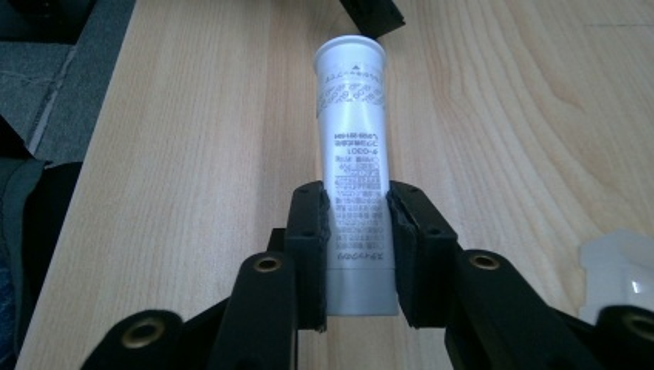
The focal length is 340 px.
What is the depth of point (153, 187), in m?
0.150
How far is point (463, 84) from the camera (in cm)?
18.8
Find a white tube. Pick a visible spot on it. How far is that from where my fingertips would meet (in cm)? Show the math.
Where the fingertips would meet: pixel (353, 204), depth ≈ 11.2 cm
White tube: pixel (350, 57), depth ≈ 8.8 cm
Forward = object depth - fingertip depth = 8.8 - 11.2 = -2.4 cm
Right of the fingertips ≈ -0.2 cm
Down from the fingertips ≈ -4.0 cm
Total distance = √(forward² + right² + down²) = √((-2.4)² + (-0.2)² + (-4.0)²) = 4.7 cm
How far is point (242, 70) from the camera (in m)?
0.183
